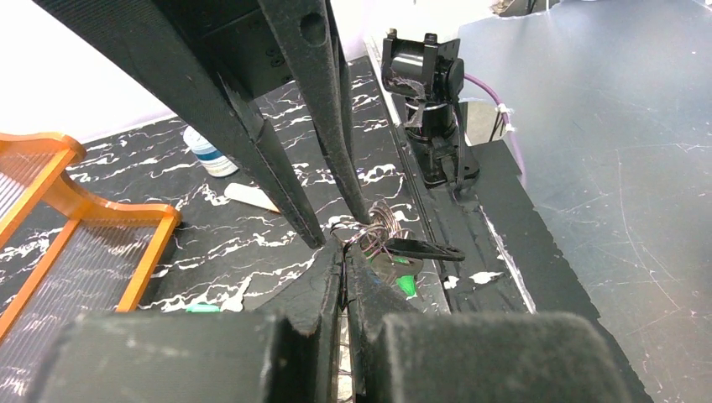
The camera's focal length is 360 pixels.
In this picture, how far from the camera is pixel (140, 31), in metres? 0.093
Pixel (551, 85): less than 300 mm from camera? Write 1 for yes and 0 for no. 0
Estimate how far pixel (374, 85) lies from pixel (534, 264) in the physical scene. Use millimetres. 386
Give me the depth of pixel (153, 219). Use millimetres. 500
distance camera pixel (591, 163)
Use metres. 0.428
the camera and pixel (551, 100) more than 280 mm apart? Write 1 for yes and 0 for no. 1
